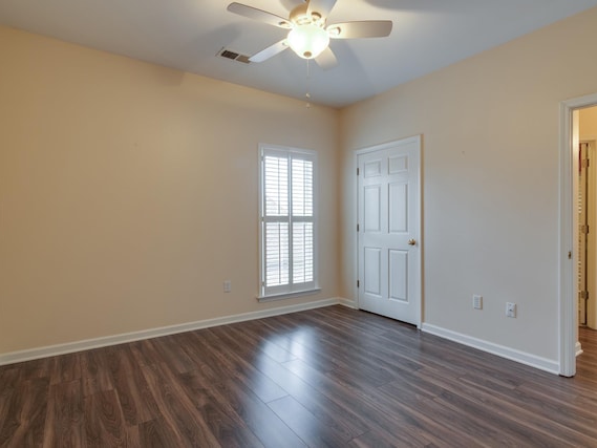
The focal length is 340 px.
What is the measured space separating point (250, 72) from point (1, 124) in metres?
2.28

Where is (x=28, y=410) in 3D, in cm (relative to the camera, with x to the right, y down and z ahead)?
(-173, 120, 217)

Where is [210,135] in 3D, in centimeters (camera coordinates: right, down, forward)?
(-100, -100, 384)

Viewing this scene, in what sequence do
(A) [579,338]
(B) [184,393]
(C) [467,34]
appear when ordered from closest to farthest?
(B) [184,393], (C) [467,34], (A) [579,338]

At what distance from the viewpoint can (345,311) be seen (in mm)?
4548

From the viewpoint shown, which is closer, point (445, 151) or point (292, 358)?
point (292, 358)

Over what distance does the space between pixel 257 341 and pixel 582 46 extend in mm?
3695

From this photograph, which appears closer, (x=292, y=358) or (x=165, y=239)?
(x=292, y=358)

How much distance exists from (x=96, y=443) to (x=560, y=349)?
328cm

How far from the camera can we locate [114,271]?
3.31 metres

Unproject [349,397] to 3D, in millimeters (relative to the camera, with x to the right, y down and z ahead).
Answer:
(354, 1192, 2335)

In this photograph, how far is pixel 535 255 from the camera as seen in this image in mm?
2843

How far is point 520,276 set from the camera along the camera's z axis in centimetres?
294

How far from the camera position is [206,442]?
1.87m

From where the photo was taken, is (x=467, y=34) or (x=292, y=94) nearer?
(x=467, y=34)

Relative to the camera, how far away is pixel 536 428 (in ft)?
6.49

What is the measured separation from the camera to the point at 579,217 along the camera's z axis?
12.5 ft

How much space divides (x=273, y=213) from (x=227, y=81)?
5.38ft

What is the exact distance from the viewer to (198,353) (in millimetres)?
3100

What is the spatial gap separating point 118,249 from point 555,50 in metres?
4.21

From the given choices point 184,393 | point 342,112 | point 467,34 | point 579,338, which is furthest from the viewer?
point 342,112

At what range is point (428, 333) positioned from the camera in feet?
11.9

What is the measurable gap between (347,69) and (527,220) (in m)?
2.24
